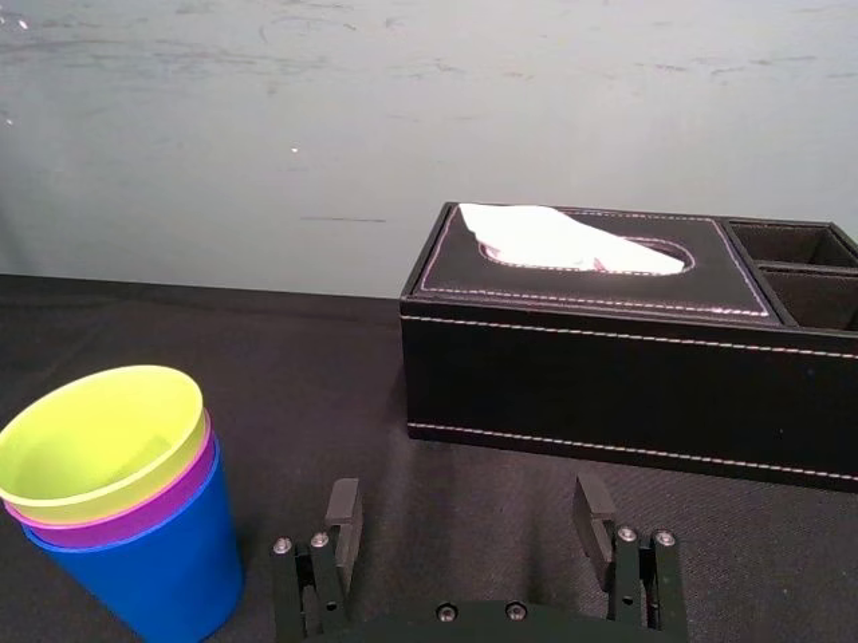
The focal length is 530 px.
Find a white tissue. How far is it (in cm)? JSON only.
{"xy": [523, 235], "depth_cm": 28.4}
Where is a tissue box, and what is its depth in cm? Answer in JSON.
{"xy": [716, 367], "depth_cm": 24.0}
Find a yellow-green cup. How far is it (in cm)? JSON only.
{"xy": [105, 441], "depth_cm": 20.7}
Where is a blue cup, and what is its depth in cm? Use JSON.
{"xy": [170, 579], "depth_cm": 18.3}
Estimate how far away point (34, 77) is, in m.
0.655
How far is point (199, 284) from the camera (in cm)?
79.4
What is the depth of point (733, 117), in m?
0.535
